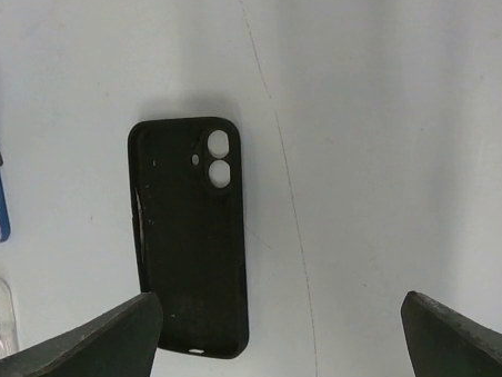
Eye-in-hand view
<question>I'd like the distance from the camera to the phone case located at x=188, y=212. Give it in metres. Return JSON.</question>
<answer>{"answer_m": 0.277}</answer>
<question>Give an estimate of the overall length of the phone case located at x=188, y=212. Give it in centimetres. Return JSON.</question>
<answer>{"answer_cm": 15.4}</answer>
